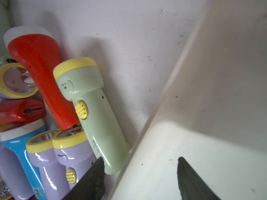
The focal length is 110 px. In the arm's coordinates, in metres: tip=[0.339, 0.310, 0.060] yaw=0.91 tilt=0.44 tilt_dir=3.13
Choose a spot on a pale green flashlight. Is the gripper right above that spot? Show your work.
Pale green flashlight: pixel (92, 114)
Where the gripper would land: (152, 138)
Error right in the picture: about -0.056 m
Error up in the picture: about 0.033 m
Picture right, in the arm's axes = (cos(yaw), sin(yaw)) = (cos(0.91), sin(0.91)) = (0.614, 0.790)
Picture up, in the arm's axes = (-sin(yaw), cos(yaw)) = (-0.790, 0.614)
Move = error right * picture right + error up * picture up = -0.056 * (0.614, 0.790) + 0.033 * (-0.790, 0.614) = (-0.060, -0.024) m
New position = tip + move = (0.339, 0.310) + (-0.060, -0.024) = (0.279, 0.286) m
Length of the move = sqrt((-0.060)^2 + (-0.024)^2) = 0.065 m
Lined up (within 0.02 m)? 0.065 >= 0.02, so no
